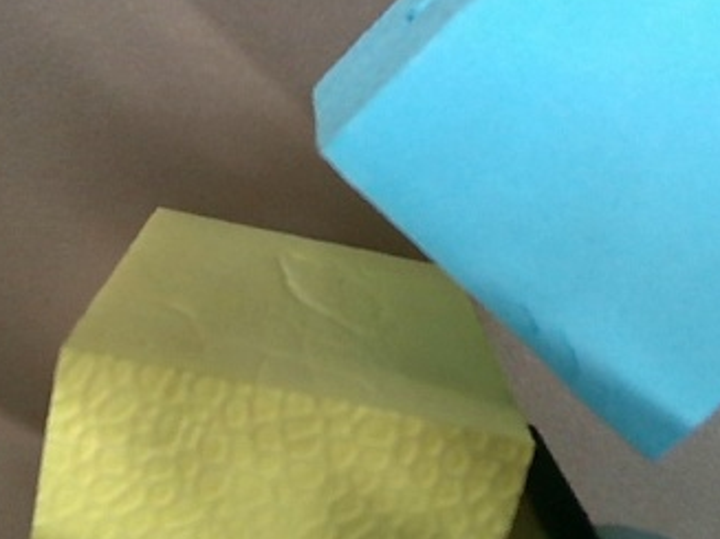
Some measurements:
Which way, left or right, should the view swing so the shot moves off the light blue block @ [663, 113] and onto the yellow block @ [278, 463]?
1: left 2: right
1
If this shot were printed on clear film and looked at from the back, would the light blue block @ [663, 113] appear on the left or right of the yellow block @ [278, 463]?
1: right 2: left
2
